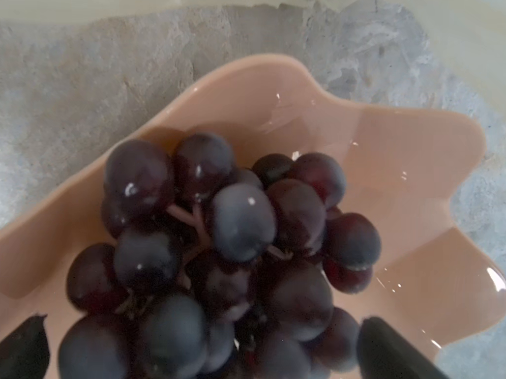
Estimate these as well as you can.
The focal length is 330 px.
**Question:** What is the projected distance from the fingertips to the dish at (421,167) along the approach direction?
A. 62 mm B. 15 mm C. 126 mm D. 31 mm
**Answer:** A. 62 mm

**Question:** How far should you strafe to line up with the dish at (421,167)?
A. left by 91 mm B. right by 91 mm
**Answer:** B. right by 91 mm

